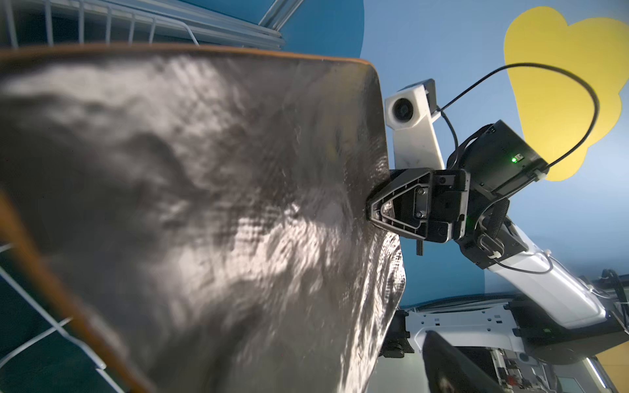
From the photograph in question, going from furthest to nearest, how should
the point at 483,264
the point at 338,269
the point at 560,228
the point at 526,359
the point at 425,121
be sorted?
1. the point at 560,228
2. the point at 526,359
3. the point at 483,264
4. the point at 425,121
5. the point at 338,269

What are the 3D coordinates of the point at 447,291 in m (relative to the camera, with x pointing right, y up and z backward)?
(0.482, -0.278, -0.777)

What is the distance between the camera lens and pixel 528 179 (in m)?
0.235

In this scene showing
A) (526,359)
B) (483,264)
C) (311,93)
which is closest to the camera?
(311,93)

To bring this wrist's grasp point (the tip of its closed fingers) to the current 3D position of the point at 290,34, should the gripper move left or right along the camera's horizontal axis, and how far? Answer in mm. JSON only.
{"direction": "left", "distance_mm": 54}

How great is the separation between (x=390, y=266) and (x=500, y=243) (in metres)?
0.174

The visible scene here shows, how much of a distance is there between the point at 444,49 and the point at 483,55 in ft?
0.265

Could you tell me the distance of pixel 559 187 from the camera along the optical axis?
0.529m

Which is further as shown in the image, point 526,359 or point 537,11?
point 537,11

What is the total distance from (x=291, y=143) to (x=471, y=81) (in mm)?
620

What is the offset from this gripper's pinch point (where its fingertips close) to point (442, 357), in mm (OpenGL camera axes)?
(50, -3, 12)

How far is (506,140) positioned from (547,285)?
212 millimetres

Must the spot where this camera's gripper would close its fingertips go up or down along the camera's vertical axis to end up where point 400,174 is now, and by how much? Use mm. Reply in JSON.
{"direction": "up", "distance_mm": 79}

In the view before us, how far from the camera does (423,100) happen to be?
20.2 cm

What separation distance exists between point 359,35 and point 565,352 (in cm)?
69.2

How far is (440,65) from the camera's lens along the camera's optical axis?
51.2 cm

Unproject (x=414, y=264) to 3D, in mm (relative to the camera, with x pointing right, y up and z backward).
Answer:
(365, -189, -777)

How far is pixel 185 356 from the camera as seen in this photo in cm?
6.6

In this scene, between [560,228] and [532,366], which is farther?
[560,228]

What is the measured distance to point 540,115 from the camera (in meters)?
0.492

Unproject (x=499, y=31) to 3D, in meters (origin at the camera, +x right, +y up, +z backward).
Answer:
(0.396, 0.346, -0.461)

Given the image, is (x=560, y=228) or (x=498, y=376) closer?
(x=498, y=376)

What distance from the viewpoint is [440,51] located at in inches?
19.78

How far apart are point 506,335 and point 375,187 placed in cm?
43.4

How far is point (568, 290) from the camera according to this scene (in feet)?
0.986

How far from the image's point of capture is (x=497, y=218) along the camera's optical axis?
0.866ft

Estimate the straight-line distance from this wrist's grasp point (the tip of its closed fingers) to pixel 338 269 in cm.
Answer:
4.6
